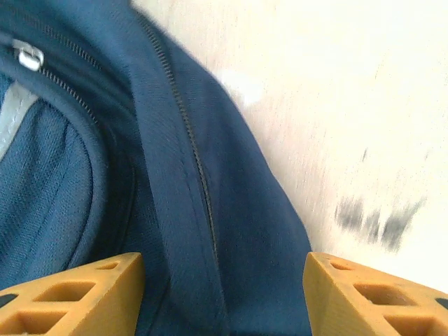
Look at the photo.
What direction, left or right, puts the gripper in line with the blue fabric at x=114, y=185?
The answer is left.

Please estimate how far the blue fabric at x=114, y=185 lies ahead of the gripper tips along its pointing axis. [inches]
0.9 inches.

